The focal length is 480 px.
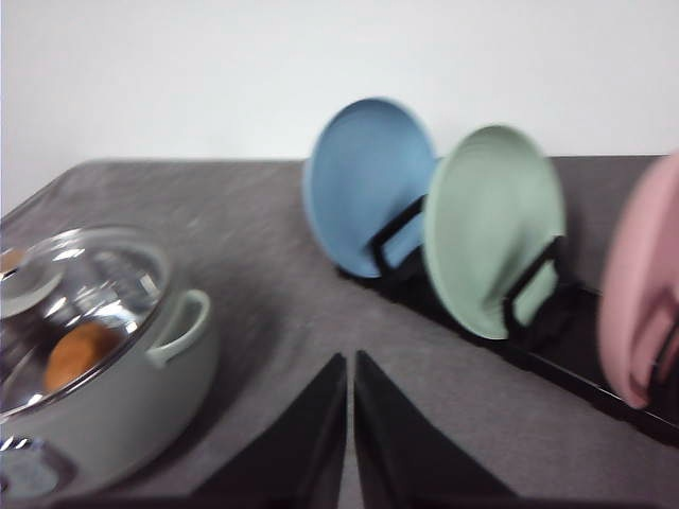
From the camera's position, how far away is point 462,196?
439 millimetres

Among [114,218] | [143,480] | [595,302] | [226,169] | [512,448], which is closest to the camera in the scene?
[512,448]

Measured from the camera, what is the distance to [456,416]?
42.8 centimetres

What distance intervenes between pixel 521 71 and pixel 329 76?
28.3cm

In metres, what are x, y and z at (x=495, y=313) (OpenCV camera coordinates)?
(0.142, 0.058, 0.462)

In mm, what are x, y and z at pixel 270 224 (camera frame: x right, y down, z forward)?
(-119, -44, 722)

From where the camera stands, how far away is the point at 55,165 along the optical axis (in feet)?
3.649

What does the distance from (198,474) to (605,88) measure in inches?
25.94

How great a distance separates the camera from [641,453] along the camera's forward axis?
37.4 cm

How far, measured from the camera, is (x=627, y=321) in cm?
30.0

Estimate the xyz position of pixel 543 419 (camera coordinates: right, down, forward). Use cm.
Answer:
(16.6, 14.1, 41.1)

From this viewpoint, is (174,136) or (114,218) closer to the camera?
(114,218)

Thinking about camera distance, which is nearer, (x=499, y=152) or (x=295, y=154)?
(x=499, y=152)

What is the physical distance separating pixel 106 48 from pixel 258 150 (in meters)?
0.317

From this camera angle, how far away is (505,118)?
70.1 centimetres

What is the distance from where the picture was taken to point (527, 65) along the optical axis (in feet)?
2.117

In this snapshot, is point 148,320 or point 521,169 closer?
point 148,320

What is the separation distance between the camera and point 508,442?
40.1 centimetres

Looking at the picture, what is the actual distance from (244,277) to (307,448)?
1.875 feet

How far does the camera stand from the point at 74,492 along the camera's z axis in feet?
1.300

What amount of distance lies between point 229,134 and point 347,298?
0.477 meters

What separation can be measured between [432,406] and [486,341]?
84mm

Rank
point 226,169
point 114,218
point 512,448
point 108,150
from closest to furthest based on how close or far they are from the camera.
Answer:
point 512,448 → point 114,218 → point 226,169 → point 108,150
